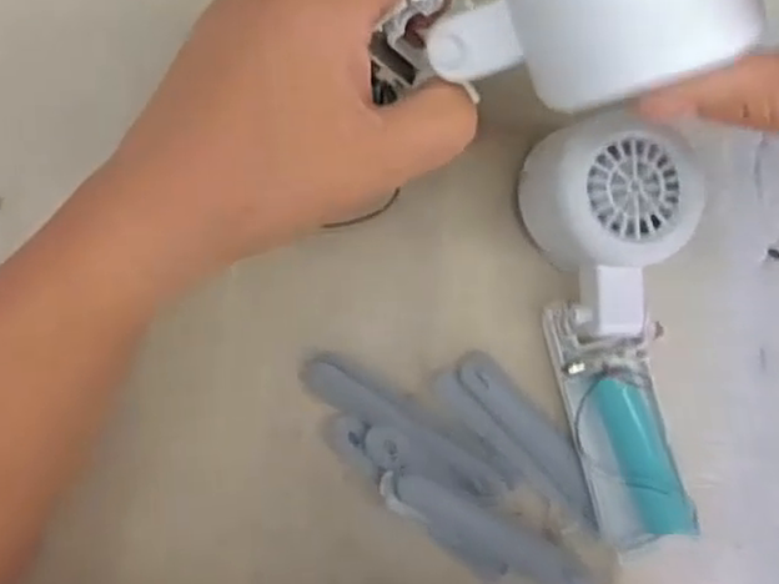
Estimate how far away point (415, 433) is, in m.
0.36
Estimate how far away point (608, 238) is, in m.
0.33
